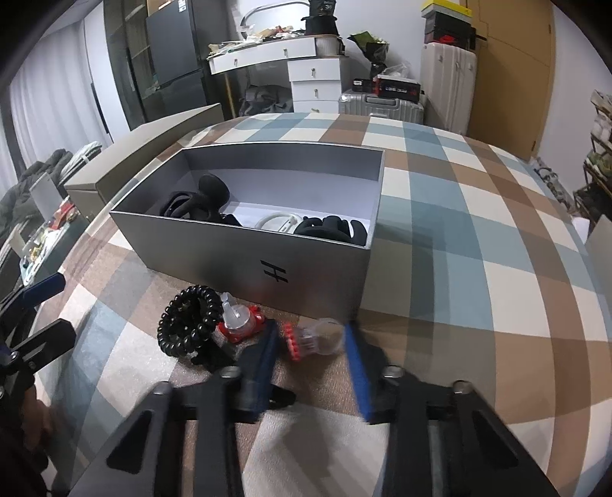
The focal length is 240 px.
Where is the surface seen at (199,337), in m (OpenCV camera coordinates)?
(-0.061, 0.038, 0.112)

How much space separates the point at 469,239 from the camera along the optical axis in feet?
0.563

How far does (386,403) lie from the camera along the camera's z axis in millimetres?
67

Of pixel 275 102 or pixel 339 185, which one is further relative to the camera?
pixel 275 102

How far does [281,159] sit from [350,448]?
19.2 cm

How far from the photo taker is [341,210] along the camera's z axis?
0.186m

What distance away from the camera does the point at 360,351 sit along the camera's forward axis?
0.093m

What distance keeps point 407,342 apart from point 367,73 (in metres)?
1.947

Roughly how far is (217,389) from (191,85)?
207.3cm

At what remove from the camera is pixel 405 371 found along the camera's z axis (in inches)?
3.07

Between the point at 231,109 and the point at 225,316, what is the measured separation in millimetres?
2040

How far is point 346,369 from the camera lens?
0.380 feet

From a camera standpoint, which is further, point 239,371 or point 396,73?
point 396,73

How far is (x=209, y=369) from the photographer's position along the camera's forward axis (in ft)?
0.375

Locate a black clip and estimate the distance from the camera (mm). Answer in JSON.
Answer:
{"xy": [214, 356], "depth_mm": 112}

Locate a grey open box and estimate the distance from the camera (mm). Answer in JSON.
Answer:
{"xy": [291, 264], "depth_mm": 102}

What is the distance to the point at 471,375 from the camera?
0.103m

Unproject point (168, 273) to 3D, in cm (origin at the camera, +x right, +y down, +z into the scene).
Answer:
(-11.5, 0.6, 16.1)

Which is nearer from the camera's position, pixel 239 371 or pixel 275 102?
pixel 239 371

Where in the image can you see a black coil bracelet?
[190,323]
